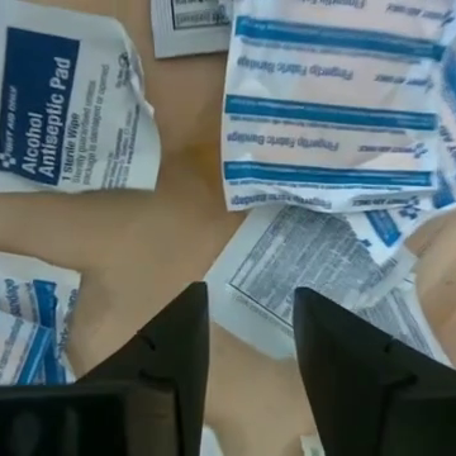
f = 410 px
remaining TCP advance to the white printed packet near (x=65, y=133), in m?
0.012
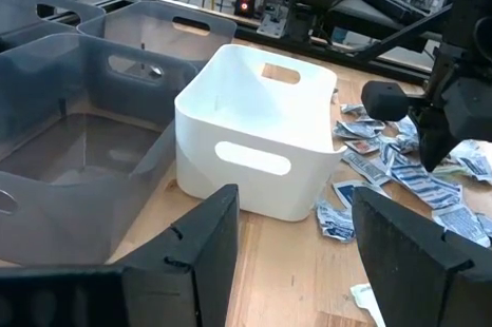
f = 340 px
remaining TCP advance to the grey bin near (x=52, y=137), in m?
0.231
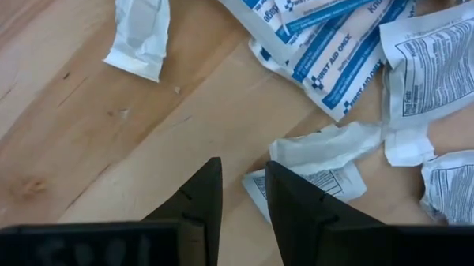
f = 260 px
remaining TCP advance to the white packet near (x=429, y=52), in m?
0.014
